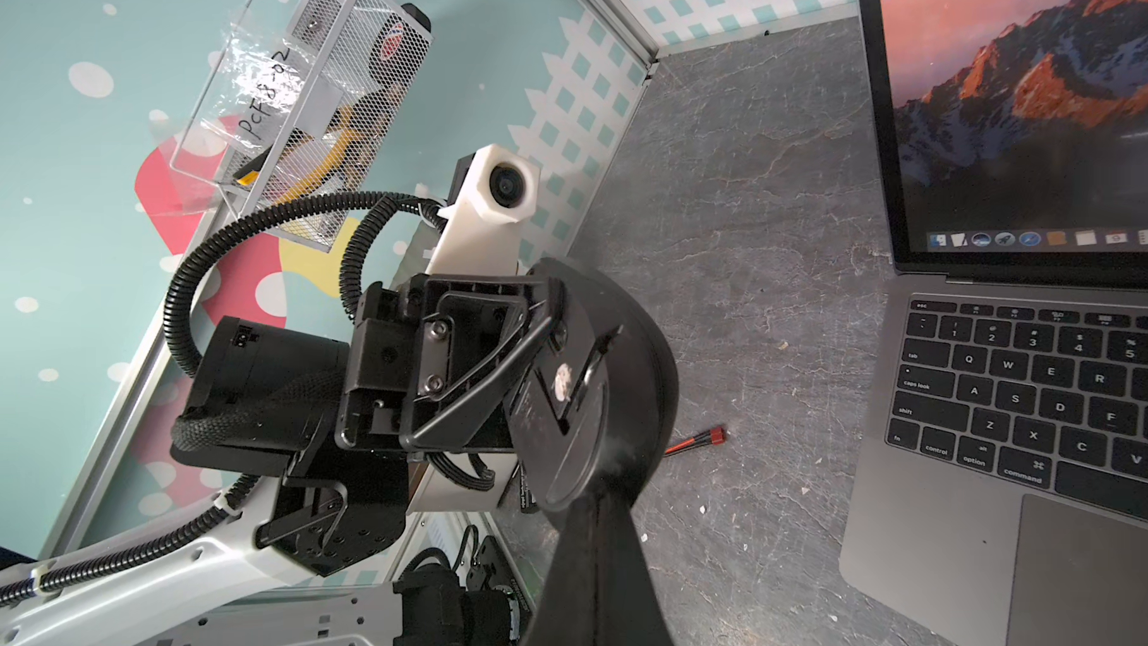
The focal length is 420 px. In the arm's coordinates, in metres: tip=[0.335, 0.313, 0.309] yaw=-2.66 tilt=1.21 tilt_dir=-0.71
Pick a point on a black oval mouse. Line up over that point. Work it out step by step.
Black oval mouse: at (590, 383)
Going straight down, the gripper lands at: (921, 575)
Error right in the image ≈ 0.000 m
Error up in the image ≈ 0.033 m
Image right, in the arm's axes = (cos(yaw), sin(yaw)) = (cos(-2.66), sin(-2.66)) = (-0.886, -0.463)
Image up, in the arm's axes = (-sin(yaw), cos(yaw)) = (0.463, -0.886)
Move = error right × image right + error up × image up = 0.000 × (-0.886, -0.463) + 0.033 × (0.463, -0.886) = (0.015, -0.029) m
Target = tip + move = (0.335, 0.313) + (0.015, -0.029) = (0.350, 0.284) m
Length of the move = √(0.015² + (-0.029)²) = 0.033 m
Already lined up (within 0.02 m)? 0.033 ≥ 0.02, so no
